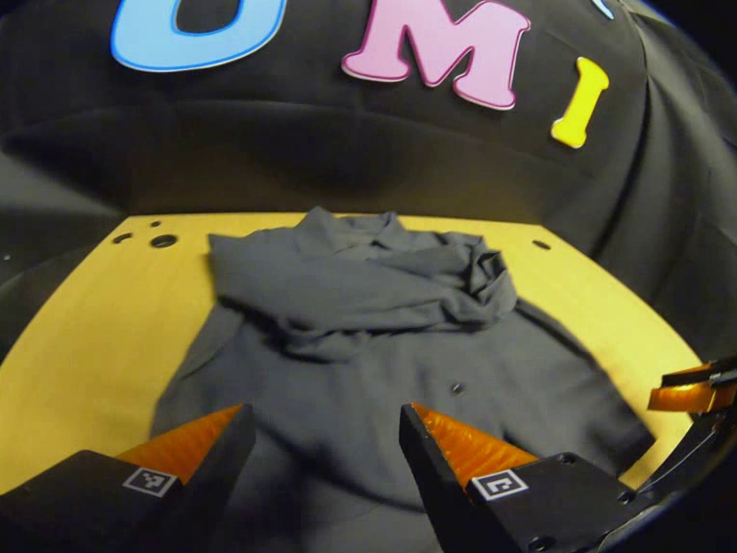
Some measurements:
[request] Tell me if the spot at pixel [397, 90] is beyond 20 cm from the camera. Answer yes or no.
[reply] Yes.
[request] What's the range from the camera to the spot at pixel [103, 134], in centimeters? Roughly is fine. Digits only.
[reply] 34
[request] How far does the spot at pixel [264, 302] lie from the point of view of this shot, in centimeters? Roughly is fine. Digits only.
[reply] 30
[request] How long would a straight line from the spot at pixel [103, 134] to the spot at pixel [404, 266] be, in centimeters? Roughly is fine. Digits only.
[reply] 58
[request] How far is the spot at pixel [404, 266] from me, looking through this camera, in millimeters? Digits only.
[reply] 366
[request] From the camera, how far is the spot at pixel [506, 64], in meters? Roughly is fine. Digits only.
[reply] 0.42
